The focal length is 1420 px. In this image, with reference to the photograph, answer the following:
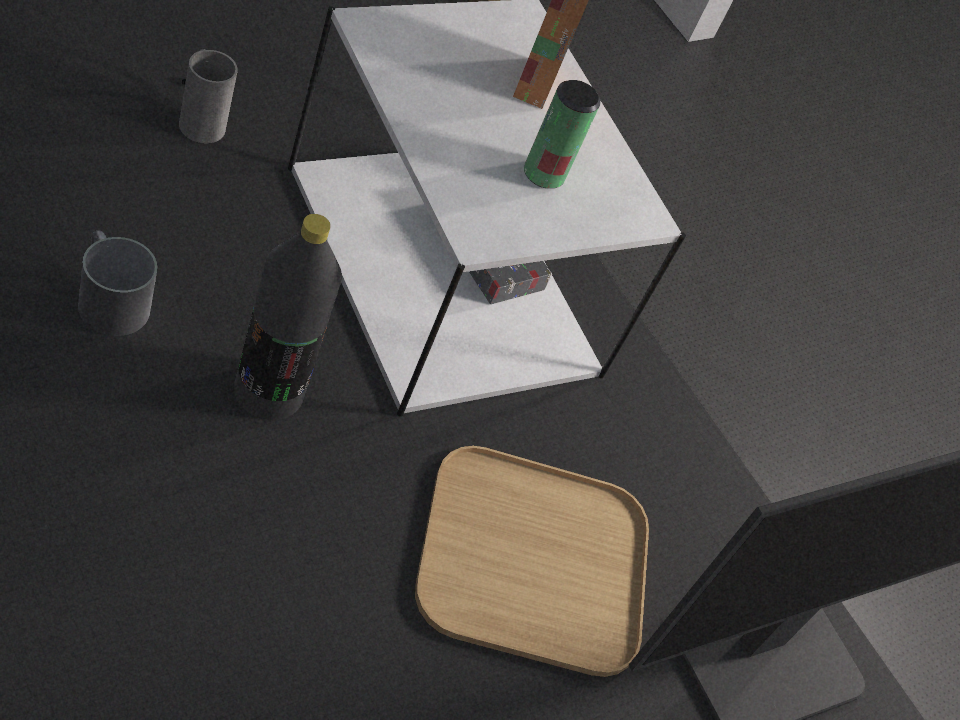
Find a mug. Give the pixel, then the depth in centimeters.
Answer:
(116,273), 179.8 centimeters

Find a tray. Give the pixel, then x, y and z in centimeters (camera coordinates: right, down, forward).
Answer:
(534, 562), at (6.6, 24.7, 173.1)

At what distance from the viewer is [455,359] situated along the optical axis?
6.168 feet

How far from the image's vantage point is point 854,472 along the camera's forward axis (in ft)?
10.030

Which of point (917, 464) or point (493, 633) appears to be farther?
point (493, 633)

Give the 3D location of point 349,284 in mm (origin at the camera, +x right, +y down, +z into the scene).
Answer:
(-175, -101, 1907)

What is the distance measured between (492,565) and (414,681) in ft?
0.611

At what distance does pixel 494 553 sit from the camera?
1.722 metres

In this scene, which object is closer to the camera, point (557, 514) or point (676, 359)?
point (557, 514)

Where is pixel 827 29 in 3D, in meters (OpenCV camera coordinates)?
(0.998, -0.949, 4.082)

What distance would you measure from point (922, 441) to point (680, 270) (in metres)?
0.663

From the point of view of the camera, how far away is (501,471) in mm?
1801

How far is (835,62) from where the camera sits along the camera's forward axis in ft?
13.093

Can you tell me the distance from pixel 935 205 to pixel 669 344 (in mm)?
1038

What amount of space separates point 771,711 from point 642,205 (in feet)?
2.059

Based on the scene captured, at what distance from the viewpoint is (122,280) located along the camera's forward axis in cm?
180.8

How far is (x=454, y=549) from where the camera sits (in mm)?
1710

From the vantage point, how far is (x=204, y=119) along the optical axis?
1.972m

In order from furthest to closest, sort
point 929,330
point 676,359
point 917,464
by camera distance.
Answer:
point 929,330 → point 676,359 → point 917,464
